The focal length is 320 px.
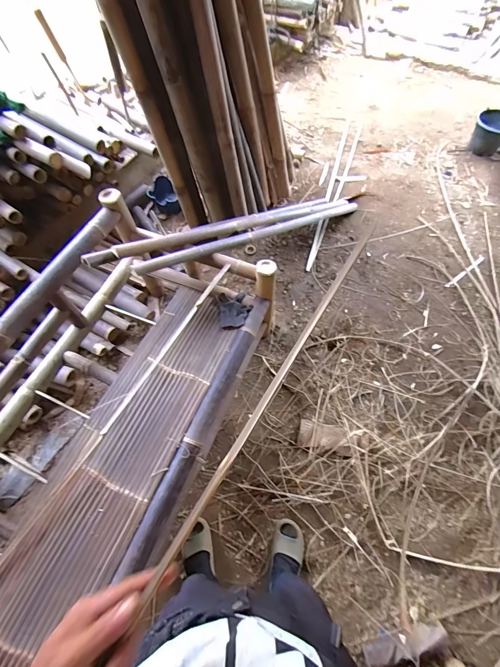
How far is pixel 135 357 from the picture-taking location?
121.2cm

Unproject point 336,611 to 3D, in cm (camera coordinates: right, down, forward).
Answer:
(30.1, 96.7, 110.4)

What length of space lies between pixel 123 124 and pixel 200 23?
1.013 meters

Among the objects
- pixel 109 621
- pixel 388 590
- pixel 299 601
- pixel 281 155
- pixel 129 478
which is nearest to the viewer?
pixel 109 621

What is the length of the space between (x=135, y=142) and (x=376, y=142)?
5.505 feet

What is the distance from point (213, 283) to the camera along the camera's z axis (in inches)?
44.52

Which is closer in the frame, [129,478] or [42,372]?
[129,478]

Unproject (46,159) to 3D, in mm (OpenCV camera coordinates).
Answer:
(-841, -720, 1310)

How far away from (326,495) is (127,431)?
31.38 inches

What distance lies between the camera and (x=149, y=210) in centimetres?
192.5

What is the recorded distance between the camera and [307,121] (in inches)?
96.13

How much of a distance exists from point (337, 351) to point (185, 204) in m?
1.117

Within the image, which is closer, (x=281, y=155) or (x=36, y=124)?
(x=36, y=124)

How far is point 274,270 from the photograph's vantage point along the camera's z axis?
1182 millimetres

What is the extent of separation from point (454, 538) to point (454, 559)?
6.8 cm

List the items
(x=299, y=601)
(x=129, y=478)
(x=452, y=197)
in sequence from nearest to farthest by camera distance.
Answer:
(x=299, y=601) < (x=129, y=478) < (x=452, y=197)

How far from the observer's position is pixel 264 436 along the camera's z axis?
4.492ft

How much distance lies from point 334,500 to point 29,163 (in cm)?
187.6

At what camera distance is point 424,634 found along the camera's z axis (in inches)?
40.70

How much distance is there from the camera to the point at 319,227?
1911 millimetres

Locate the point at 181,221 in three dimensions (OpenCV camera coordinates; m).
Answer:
(-0.421, -0.689, 1.952)

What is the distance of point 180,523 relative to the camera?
1.204m

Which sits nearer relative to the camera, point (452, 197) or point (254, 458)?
point (254, 458)
